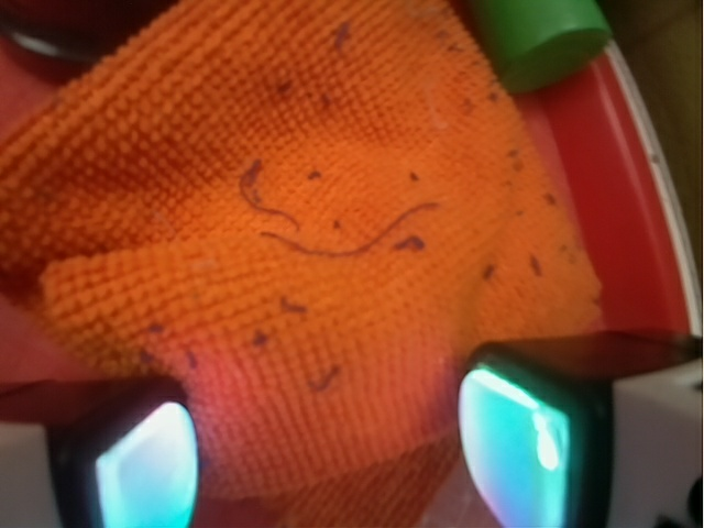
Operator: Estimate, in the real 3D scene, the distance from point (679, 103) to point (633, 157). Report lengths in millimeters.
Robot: 67 mm
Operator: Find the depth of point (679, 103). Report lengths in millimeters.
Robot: 121 mm
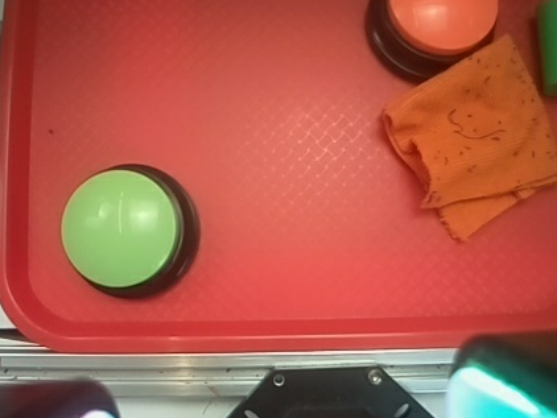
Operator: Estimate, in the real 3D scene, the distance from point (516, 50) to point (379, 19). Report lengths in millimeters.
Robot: 96 mm
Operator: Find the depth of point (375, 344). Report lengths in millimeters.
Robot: 268 mm
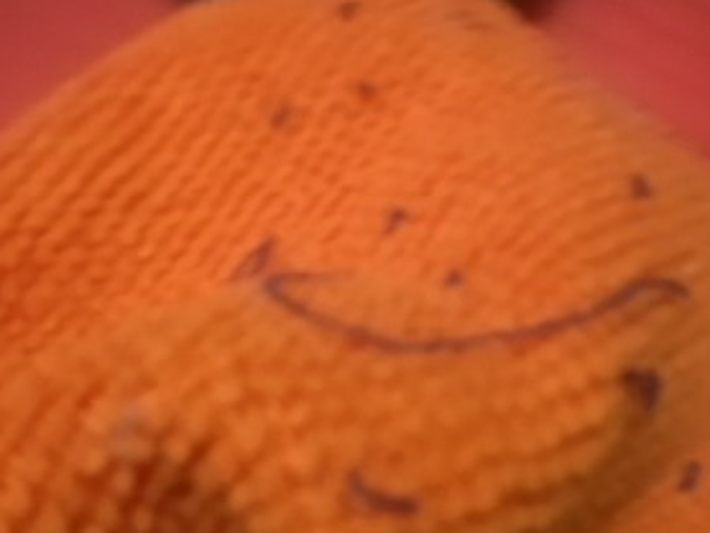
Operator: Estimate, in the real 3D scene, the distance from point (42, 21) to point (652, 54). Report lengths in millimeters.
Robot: 119 mm
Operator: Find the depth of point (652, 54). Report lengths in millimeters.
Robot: 161 mm
